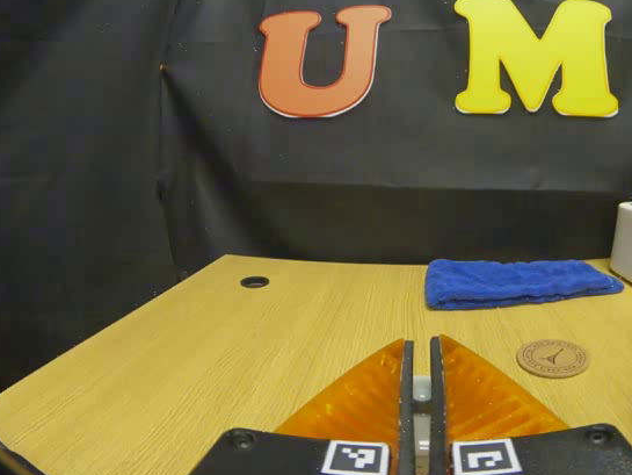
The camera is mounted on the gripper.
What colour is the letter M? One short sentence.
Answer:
The letter M is yellow.
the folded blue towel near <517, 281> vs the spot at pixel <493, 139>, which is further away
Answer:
The spot at pixel <493, 139>
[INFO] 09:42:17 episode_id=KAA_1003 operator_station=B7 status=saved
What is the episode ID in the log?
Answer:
KAA_1003
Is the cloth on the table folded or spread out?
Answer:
Folded
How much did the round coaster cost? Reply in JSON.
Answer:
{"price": null, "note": "can't tell from the photo"}
